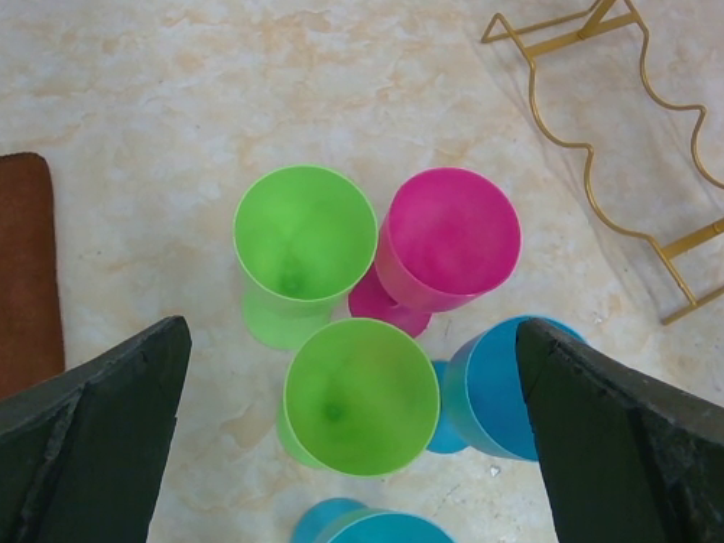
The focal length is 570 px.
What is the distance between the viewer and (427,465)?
0.452m

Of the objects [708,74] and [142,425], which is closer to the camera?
[142,425]

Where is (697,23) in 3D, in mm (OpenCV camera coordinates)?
(403, -298, 674)

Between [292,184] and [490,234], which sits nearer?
[292,184]

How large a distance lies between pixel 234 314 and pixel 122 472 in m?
0.359

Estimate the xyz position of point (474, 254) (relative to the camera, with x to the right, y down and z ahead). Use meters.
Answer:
(0.076, -0.011, 0.385)

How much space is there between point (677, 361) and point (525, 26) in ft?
1.259

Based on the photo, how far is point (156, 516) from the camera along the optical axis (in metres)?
0.406

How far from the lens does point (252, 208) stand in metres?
0.335

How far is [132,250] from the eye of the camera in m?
0.462

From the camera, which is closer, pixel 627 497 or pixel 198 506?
pixel 627 497

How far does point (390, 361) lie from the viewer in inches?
13.39

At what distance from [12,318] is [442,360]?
33.8 cm

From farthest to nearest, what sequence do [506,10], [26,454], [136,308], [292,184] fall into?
1. [506,10]
2. [136,308]
3. [292,184]
4. [26,454]

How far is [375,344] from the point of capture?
33.6 cm

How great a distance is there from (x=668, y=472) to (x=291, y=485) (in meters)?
0.387

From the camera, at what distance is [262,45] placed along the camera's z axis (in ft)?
1.802

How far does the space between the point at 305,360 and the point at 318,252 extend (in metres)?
0.106

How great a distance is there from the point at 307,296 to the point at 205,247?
10.7 centimetres

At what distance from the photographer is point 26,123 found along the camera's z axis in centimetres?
47.9

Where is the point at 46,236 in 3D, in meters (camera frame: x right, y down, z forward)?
(-0.251, -0.028, 0.441)

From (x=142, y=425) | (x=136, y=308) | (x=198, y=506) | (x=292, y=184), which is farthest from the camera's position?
(x=136, y=308)

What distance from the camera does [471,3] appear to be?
24.30 inches
